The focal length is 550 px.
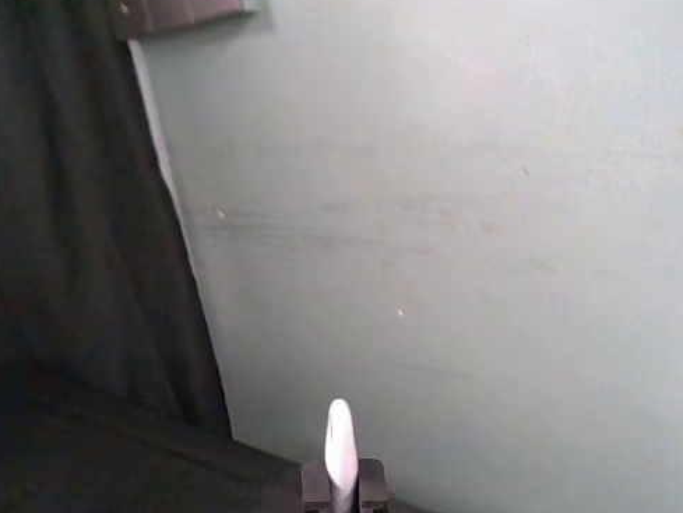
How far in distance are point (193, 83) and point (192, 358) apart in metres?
0.496

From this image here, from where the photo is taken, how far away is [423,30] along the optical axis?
65.3 centimetres

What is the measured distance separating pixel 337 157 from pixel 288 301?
275 millimetres

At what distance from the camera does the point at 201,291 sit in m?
1.027

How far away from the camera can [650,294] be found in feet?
2.093

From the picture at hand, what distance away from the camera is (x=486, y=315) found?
0.749 m

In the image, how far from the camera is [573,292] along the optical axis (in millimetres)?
680

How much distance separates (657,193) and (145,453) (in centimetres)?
63.7

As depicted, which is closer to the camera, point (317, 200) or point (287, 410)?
point (317, 200)

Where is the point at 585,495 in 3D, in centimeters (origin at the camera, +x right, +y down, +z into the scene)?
(33.8, 33.2, 77.3)

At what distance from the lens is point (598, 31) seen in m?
0.570

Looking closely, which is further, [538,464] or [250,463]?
[538,464]

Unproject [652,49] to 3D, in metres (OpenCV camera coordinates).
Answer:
(0.300, -0.200, 0.554)

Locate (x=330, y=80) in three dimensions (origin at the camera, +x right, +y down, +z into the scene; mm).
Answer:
(-16, -234, 738)

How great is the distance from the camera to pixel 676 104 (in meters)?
0.562

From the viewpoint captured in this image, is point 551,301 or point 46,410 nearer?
point 551,301

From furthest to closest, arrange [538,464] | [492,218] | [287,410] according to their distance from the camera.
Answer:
[287,410] > [538,464] > [492,218]

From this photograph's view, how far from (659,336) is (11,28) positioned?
37.89 inches

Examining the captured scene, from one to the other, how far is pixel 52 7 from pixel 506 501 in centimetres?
102.0

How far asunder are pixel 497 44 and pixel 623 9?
0.399 feet

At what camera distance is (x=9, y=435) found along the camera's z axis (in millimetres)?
696

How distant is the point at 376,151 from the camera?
0.742m

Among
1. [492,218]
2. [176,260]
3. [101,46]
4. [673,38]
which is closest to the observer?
[673,38]
